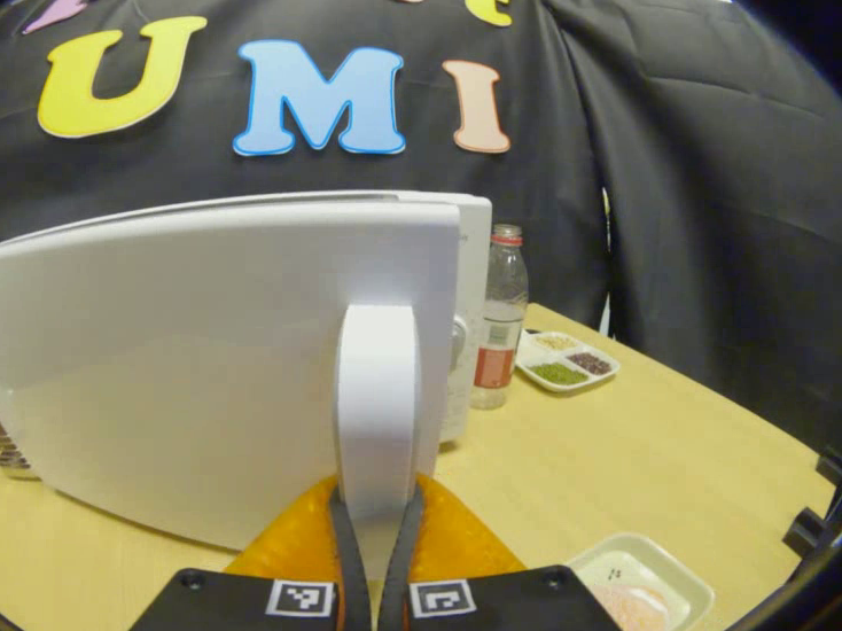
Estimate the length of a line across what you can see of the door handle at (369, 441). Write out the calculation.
Actual span ≈ 2.0 cm
Opposite edges: (337, 441), (414, 441)
Span in the image = 414 - 337 = 77 px
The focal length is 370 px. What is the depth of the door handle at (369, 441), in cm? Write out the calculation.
Distance from the camera = focal length × actual span / span in the image = 370 × 2.0 / 77 = 9.6 cm
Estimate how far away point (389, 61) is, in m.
0.627
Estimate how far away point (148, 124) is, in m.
0.479
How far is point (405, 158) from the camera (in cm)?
75.3
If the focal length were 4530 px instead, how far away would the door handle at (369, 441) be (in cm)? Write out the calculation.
Distance from the camera = focal length × actual span / span in the image = 4530 × 2.0 / 77 = 117.7 cm
